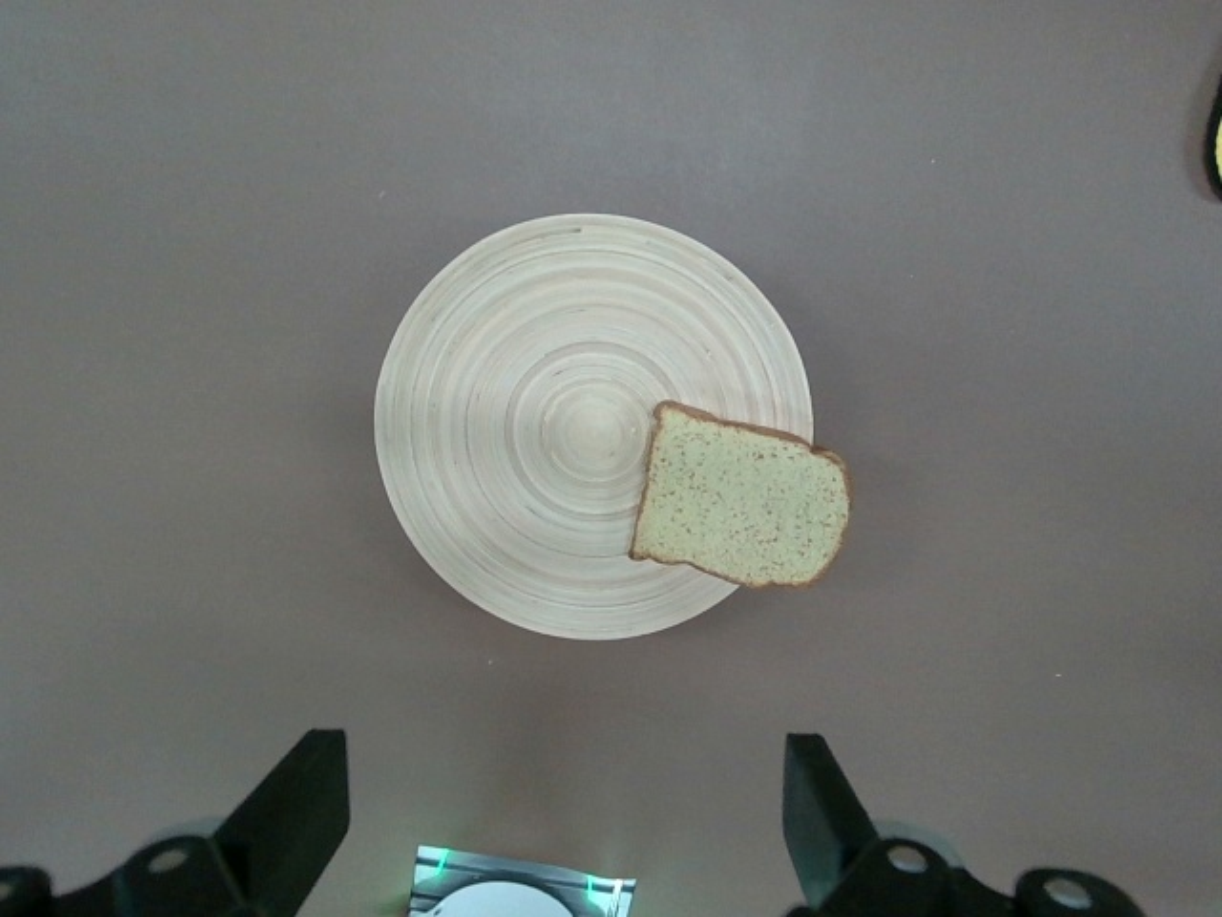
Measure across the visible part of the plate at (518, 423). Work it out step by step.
Actual size ~ 29.7 cm
Opposite edges: (488, 610), (680, 234)
Size in pixels = sqrt((680 - 488)**2 + (610 - 234)**2) = 422 px
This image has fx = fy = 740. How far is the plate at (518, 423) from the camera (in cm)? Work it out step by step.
Distance = focal length * actual size / size in pixels = 740 * 29.7 / 422 = 52.1 cm
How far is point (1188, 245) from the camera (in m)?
0.505
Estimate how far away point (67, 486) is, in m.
0.563
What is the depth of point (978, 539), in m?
0.566
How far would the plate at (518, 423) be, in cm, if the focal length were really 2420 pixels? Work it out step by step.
Distance = focal length * actual size / size in pixels = 2420 * 29.7 / 422 = 170.3 cm
